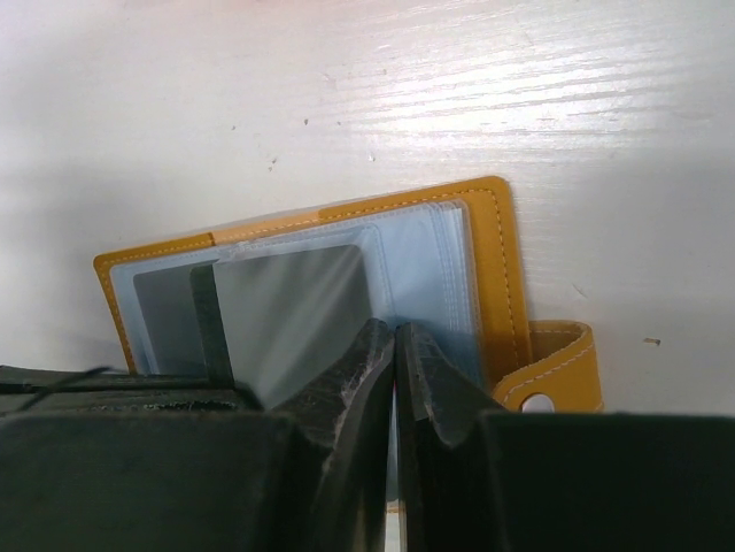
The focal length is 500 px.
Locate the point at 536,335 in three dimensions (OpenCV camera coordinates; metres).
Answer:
(0.047, 0.016, 0.134)

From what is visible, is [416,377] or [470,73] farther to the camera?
[470,73]

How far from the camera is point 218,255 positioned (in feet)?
0.566

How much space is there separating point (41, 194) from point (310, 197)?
0.430 ft

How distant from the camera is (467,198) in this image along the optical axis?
13.7 cm

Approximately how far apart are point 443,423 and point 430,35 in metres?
0.108

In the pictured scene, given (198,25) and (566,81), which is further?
(198,25)

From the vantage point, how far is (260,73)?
0.526 feet

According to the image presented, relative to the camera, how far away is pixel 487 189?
0.134m

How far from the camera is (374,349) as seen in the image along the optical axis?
0.396 feet

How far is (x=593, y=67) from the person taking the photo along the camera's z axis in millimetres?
119

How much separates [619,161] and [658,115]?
0.013m

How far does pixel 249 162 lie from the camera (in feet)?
0.552

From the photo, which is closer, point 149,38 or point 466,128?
point 466,128

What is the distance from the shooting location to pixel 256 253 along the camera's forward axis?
0.543 feet

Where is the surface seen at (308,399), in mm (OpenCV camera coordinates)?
(-10, 21, 86)

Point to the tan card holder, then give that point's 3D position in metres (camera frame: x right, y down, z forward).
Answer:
(490,259), at (0.035, -0.005, 0.136)

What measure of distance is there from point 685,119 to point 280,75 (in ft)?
0.377

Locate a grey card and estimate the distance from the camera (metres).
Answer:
[289,304], 0.163 metres
